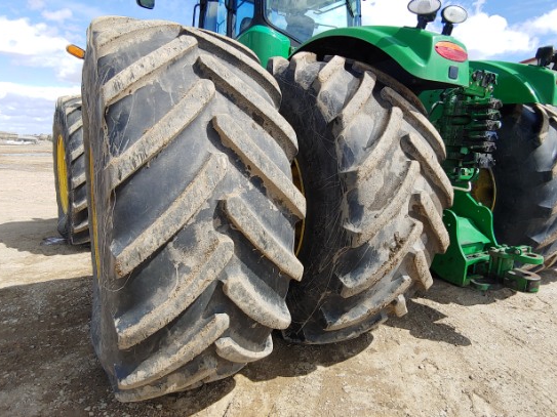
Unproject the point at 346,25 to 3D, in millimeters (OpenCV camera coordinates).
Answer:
(547, -1480, 3202)

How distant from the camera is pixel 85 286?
9.27 feet

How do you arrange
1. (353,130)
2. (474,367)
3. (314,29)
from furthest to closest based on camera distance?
(314,29) → (474,367) → (353,130)

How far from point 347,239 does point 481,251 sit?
1287 mm

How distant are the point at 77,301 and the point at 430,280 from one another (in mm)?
2143

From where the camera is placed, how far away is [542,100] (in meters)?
2.54

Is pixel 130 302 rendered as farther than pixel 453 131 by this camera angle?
No

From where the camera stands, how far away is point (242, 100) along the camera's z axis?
129 centimetres

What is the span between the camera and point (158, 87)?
1.23 metres

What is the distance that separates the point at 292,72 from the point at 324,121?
1.03 ft

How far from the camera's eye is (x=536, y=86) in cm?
258

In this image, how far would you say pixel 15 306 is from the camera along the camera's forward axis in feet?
8.29

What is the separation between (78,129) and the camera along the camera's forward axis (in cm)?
354

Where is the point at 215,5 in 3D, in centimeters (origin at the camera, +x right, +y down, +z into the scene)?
(-52, -171, 338)

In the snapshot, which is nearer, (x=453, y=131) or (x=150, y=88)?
(x=150, y=88)

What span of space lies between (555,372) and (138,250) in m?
2.07

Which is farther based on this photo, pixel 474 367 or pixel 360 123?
pixel 474 367

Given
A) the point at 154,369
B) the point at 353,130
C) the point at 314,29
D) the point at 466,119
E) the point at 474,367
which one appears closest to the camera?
the point at 154,369

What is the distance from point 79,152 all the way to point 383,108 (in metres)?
2.72

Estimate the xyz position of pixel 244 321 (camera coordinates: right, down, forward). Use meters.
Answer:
(-0.11, 0.36, 1.27)

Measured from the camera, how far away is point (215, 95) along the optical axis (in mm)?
1263

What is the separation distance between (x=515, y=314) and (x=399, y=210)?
5.51ft

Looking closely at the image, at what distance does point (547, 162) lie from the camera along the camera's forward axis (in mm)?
2509
